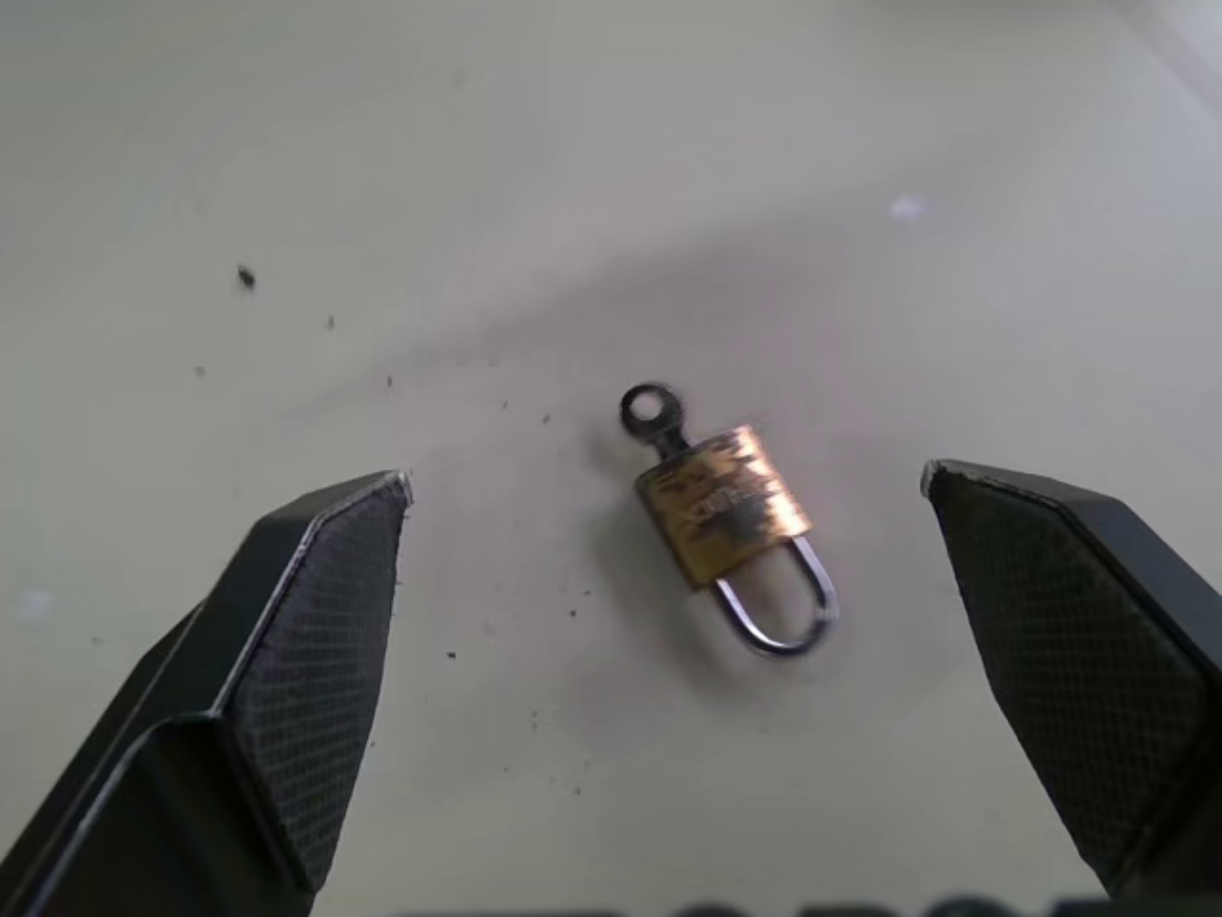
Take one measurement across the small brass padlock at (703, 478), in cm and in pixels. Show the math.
True span ~ 5.5 cm
Edge pixels: (646, 384), (808, 649)
Apparent span = sqrt((808 - 646)**2 + (649 - 384)**2) = 311 px
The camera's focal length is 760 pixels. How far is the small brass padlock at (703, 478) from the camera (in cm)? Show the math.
Distance = focal length * true span / apparent span = 760 * 5.5 / 311 = 13.4 cm
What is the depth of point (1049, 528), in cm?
7.5
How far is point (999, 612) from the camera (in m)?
0.086
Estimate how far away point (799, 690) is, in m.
0.119
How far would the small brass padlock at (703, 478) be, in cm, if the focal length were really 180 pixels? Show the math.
Distance = focal length * true span / apparent span = 180 * 5.5 / 311 = 3.2 cm
